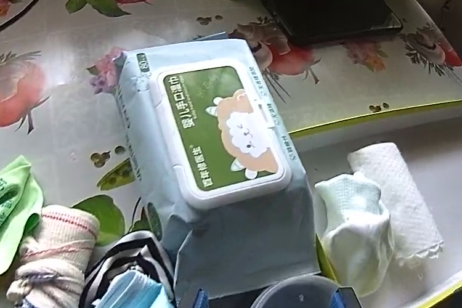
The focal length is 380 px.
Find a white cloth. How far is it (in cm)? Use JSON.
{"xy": [416, 237], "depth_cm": 27.5}
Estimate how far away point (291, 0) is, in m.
0.357
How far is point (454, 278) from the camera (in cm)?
30.3
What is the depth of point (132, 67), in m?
0.221
